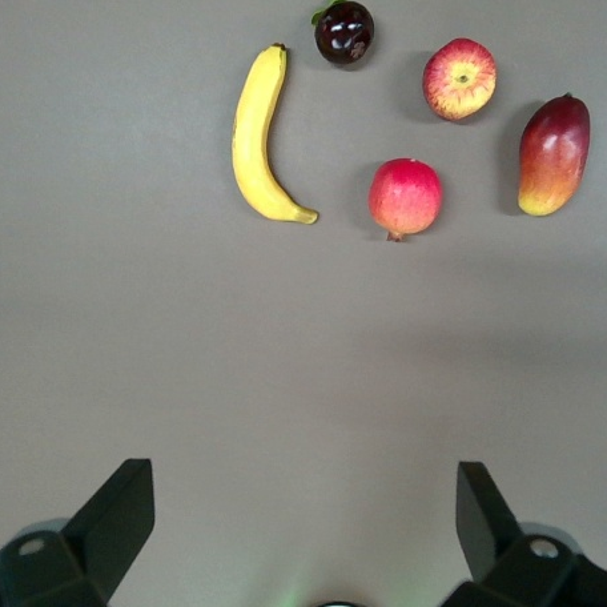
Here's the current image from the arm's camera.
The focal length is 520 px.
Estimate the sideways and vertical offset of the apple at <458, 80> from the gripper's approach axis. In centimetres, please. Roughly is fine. right 13, up 24
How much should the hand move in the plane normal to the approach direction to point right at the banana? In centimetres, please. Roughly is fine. left 7, up 14
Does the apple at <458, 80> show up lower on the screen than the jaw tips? no
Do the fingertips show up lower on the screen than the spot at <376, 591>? no
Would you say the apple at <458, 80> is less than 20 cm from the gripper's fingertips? no
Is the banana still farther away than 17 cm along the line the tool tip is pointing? yes
